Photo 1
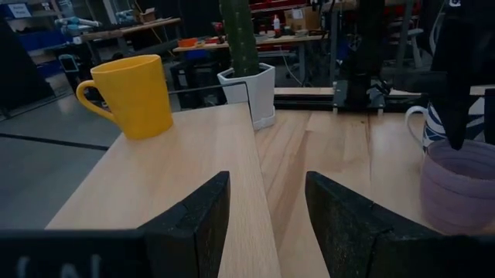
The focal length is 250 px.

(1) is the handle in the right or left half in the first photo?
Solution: left
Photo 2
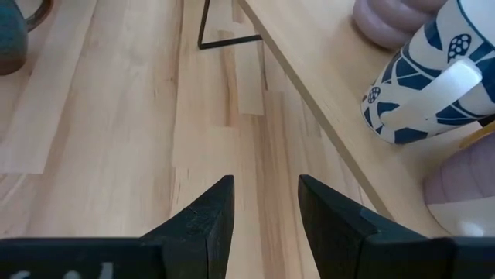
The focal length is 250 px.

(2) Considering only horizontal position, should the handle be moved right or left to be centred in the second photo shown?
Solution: left
